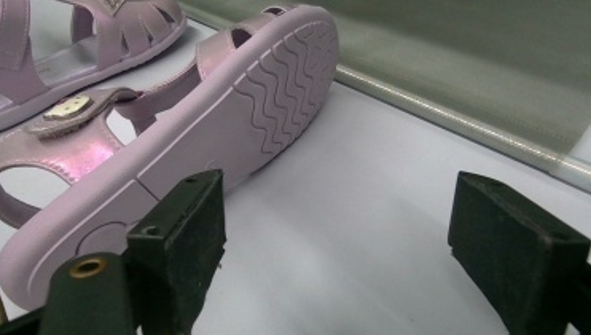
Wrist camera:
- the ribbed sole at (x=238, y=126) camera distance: 5.6 in
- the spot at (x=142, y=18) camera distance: 10.4 in
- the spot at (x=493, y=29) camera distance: 9.5 in
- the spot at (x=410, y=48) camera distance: 9.4 in
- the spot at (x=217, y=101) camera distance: 5.0 in
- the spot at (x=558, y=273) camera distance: 2.6 in
